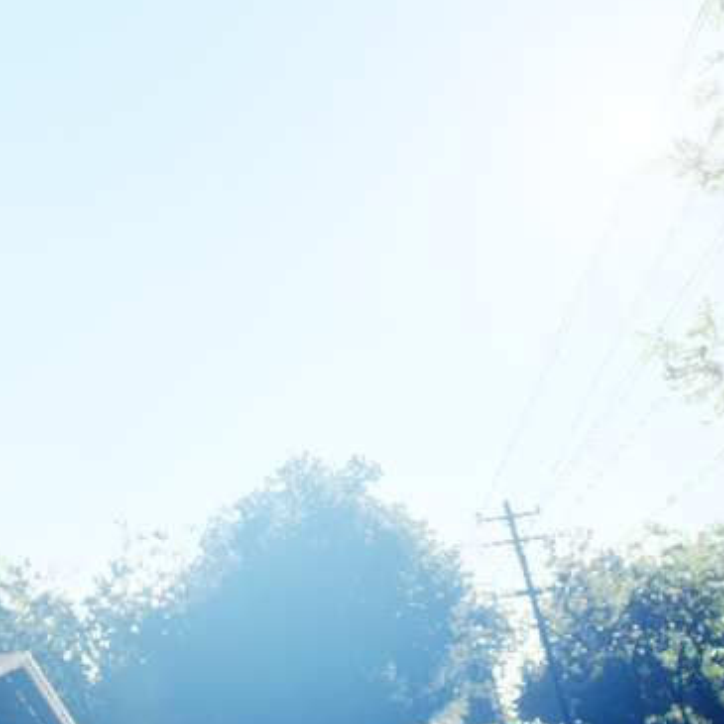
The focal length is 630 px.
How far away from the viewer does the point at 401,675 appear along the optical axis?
49362mm

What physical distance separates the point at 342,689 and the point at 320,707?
6.79 ft

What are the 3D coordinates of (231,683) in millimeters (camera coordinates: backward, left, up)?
(-42576, 9632, -24112)

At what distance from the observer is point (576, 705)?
55.9 meters

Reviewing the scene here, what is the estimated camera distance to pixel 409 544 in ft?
190

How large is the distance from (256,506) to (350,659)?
24.1m

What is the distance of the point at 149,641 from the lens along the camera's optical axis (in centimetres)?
4276

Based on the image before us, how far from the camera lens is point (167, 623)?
43.5 metres

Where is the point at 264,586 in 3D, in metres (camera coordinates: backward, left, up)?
(-48.68, 8.00, -18.80)

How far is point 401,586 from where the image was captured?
5554 cm

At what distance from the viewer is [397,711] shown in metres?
45.9

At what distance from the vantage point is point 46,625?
4024cm

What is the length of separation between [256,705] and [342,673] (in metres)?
6.75

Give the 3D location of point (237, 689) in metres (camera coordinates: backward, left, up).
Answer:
(-41.58, 8.98, -23.98)

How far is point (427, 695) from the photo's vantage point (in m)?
51.3

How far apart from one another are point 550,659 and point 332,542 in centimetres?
3387
